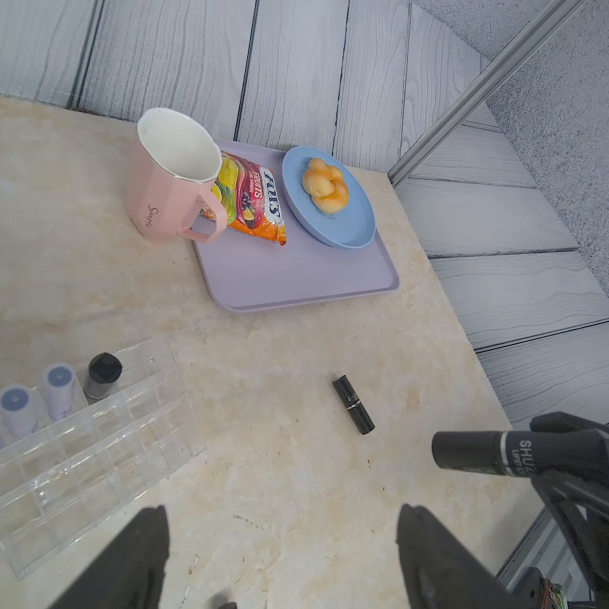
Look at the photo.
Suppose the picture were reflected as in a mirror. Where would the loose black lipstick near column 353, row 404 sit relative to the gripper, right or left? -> left
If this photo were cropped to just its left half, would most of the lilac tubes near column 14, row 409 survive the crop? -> yes
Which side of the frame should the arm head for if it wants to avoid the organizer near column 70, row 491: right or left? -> right
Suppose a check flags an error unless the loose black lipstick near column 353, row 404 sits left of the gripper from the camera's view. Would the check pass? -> no
